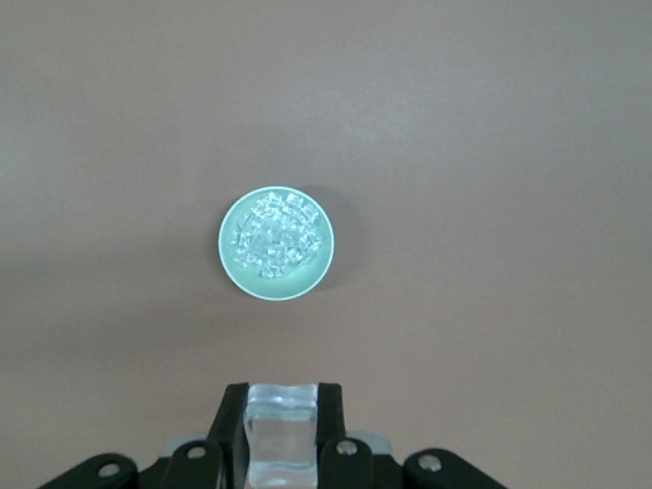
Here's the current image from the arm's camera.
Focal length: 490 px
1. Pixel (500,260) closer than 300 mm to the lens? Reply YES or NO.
NO
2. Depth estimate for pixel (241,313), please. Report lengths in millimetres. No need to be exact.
632 mm
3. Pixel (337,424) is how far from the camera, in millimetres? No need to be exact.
131 mm
